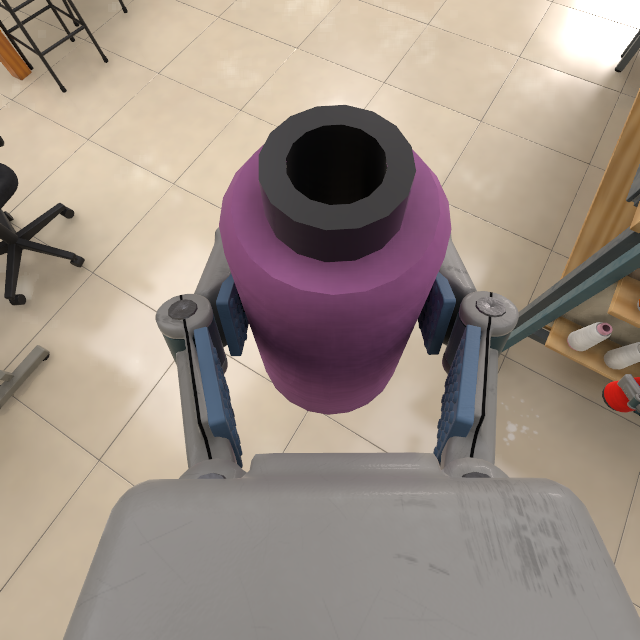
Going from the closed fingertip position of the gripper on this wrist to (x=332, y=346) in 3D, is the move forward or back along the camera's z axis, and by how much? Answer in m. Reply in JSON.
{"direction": "back", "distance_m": 0.043}

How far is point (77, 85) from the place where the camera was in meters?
2.198

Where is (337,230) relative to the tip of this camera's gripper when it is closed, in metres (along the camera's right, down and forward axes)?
(-0.001, 0.003, -0.067)

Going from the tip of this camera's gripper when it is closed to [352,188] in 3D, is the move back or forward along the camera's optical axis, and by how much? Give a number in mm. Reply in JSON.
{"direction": "back", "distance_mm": 40}

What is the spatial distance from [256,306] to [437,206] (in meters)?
0.047

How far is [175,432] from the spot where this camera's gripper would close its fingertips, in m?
1.546

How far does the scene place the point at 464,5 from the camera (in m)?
2.416

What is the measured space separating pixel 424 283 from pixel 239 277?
0.040 meters

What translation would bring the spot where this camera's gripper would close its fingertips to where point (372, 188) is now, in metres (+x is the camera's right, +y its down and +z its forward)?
(0.008, -0.013, -0.046)

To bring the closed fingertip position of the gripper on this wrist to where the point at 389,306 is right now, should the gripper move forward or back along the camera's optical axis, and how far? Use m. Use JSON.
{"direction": "back", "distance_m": 0.056}

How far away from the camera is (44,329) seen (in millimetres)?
1652

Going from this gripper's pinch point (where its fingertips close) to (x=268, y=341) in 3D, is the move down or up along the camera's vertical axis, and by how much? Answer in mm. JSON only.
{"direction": "down", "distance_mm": 25}

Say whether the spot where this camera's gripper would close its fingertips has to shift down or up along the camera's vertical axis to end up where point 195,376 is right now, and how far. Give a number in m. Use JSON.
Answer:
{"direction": "down", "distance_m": 0.032}

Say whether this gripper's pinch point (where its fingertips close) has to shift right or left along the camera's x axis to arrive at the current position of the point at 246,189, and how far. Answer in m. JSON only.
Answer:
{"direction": "left", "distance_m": 0.021}

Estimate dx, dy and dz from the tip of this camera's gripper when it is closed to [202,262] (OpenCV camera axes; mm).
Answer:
(-562, -254, 1627)

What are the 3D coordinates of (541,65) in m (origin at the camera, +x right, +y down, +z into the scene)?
(1.319, -1.515, 2.210)

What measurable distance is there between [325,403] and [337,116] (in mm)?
110

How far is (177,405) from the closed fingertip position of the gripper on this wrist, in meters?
1.555

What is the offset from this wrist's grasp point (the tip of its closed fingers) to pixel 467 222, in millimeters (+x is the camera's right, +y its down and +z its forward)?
(720, -460, 1688)

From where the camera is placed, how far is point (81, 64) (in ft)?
7.423
